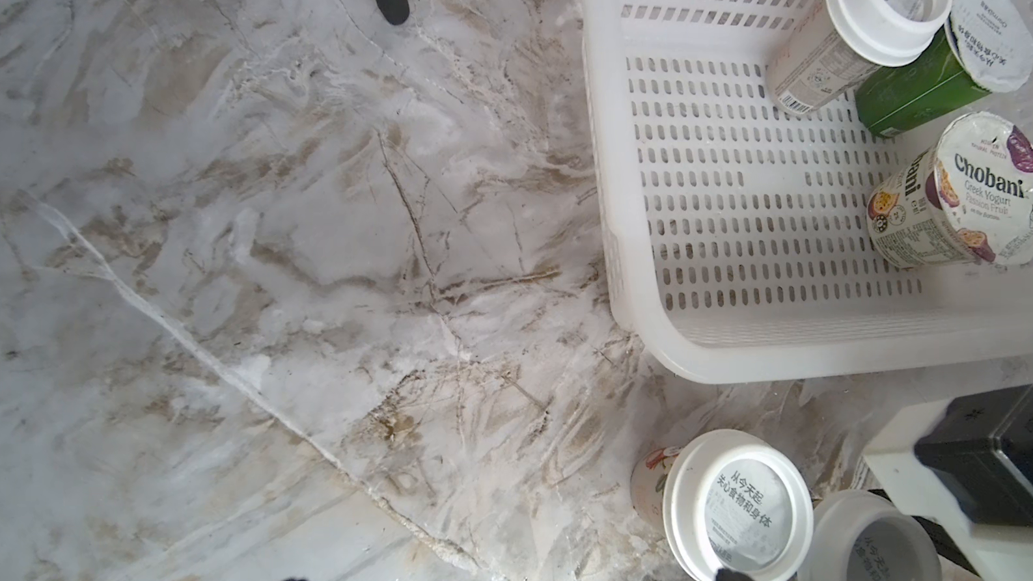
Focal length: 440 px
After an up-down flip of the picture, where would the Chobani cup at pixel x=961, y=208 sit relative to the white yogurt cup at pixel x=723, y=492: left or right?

Right.

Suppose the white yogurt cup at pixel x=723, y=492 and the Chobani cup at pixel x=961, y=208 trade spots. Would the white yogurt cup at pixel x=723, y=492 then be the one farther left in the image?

No.

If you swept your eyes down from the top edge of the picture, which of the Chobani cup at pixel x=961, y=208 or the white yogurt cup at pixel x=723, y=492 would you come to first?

The Chobani cup.

